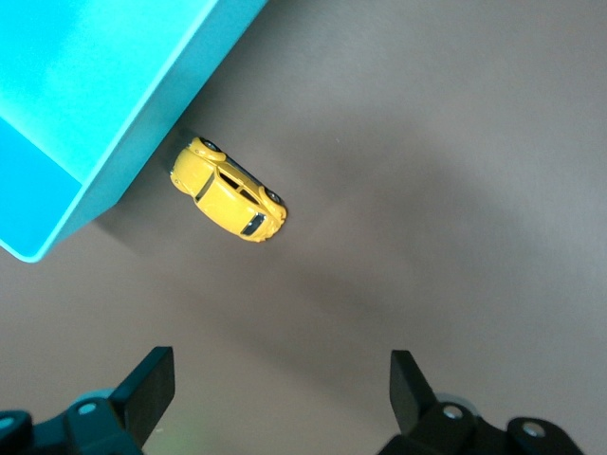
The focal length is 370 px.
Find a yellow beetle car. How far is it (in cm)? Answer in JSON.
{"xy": [229, 194], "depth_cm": 30.0}
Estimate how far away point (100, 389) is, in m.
0.447
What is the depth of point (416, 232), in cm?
32.6
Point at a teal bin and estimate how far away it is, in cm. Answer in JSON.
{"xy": [100, 75], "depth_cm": 31.1}
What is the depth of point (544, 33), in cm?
26.1
